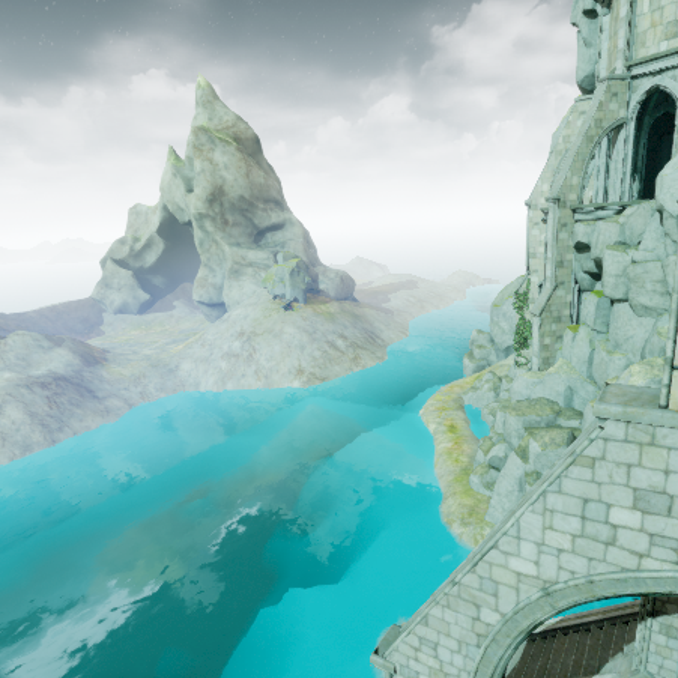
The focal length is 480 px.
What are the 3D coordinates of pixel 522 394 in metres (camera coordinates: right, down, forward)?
(11.43, 3.49, 28.59)

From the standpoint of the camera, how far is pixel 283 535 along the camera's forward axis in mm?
30397

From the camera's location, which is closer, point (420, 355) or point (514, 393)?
point (514, 393)

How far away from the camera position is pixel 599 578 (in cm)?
593

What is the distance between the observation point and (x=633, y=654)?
412 inches

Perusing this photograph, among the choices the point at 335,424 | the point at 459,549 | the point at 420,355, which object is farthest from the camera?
the point at 420,355

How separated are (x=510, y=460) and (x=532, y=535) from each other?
16.5 metres

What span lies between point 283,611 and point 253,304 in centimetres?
3986

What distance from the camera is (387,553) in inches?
883

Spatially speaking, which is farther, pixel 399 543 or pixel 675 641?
pixel 399 543

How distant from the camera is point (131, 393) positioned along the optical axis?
158 feet

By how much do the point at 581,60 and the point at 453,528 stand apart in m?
30.1

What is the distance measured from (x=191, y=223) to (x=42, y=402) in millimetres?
36091

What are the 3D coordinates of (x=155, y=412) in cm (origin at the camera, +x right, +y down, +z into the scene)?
(-1693, 711, 4683)

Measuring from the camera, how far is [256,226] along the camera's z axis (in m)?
65.3

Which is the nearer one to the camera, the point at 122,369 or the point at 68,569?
the point at 68,569

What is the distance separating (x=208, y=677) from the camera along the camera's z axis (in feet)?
73.3

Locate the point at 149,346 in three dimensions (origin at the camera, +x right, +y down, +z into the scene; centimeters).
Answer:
(-2225, 117, 6032)

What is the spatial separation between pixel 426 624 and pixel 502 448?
62.2 ft

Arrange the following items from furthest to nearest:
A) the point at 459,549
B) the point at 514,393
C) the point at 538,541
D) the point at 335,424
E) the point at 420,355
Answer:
1. the point at 420,355
2. the point at 335,424
3. the point at 514,393
4. the point at 459,549
5. the point at 538,541

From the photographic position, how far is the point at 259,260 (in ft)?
202

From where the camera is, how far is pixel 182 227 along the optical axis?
73.5m

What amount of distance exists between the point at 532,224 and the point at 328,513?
24.4 m
